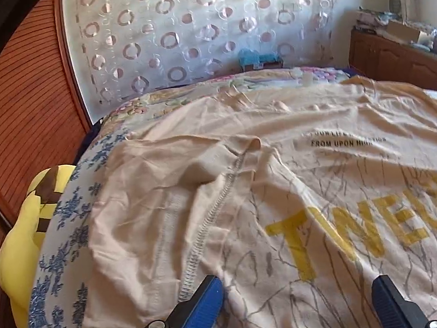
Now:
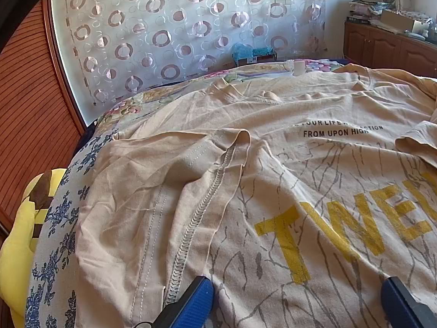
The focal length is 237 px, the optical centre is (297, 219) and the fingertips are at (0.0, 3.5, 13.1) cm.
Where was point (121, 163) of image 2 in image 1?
[135, 162]
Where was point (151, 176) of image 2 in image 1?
[167, 176]
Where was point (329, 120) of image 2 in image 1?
[335, 130]
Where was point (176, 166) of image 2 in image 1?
[191, 168]
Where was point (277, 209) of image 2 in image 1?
[286, 213]
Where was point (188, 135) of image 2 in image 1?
[201, 139]
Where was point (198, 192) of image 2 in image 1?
[212, 194]
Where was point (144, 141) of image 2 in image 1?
[157, 143]
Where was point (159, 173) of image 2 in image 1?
[175, 174]
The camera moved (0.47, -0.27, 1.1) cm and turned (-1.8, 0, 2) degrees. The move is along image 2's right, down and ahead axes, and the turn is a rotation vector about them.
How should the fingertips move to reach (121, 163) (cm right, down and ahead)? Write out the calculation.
Same point in image 1: (135, 162)
Lens distortion: too large to triangulate
Depth ≈ 15.6 cm
Right of the camera ≈ -15.1 cm
Down from the camera ≈ -4.8 cm
Offset = (right, down, depth) - fingertips = (-15.1, -4.8, 15.6) - (0.0, 3.5, 13.1) = (-15.1, -8.3, 2.5) cm
Between the fingers? no
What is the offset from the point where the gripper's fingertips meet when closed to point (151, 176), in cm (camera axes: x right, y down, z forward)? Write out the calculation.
Same point in image 1: (167, 176)
Lens distortion: too large to triangulate
Depth ≈ 15.1 cm
Right of the camera ≈ -11.0 cm
Down from the camera ≈ -3.2 cm
Offset = (right, down, depth) - fingertips = (-11.0, -3.2, 15.1) - (0.0, 3.5, 13.1) = (-11.0, -6.7, 2.0) cm
Between the fingers? no
